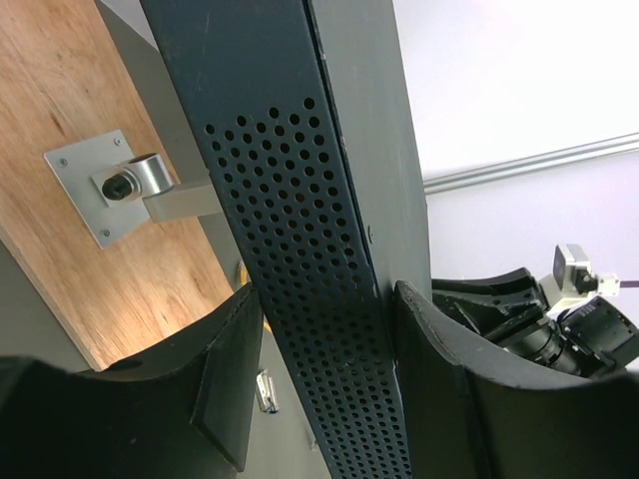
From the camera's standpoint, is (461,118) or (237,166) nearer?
(237,166)

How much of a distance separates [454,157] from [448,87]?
0.563 ft

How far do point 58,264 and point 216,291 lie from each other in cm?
22.0

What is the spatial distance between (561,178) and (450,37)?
421 millimetres

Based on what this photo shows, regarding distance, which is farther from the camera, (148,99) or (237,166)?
(148,99)

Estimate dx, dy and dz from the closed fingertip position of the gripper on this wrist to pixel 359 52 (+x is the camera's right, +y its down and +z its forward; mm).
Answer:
(13, -94, 5)

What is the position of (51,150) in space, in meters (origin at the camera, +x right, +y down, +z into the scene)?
(-0.251, -0.083, 0.354)

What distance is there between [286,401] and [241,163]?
639mm

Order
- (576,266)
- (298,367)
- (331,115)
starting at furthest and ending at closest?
(576,266)
(298,367)
(331,115)

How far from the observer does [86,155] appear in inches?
15.15

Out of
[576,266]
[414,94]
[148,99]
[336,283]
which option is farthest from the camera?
[414,94]

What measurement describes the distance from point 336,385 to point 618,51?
94.7 centimetres

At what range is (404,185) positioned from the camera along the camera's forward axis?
0.26 meters

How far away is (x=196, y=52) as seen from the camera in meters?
0.10

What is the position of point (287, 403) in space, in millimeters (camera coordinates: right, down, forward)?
(-65, 285, 678)

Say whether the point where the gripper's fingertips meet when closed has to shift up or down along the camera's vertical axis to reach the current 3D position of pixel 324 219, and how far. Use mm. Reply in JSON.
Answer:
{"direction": "up", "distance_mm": 26}

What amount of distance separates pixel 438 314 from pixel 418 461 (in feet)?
0.12

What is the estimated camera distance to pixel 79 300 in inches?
13.87

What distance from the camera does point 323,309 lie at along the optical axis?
134 mm

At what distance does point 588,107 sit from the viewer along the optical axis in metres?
0.84

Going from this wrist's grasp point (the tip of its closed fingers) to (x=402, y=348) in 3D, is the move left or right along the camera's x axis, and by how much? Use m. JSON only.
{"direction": "right", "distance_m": 0.021}

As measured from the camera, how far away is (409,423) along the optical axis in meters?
0.10

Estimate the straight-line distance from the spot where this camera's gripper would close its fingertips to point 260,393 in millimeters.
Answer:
510

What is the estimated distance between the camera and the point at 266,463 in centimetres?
59.1

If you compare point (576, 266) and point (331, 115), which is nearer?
point (331, 115)

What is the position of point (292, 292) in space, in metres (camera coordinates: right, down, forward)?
(-0.011, 0.018, 0.134)

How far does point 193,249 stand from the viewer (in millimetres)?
508
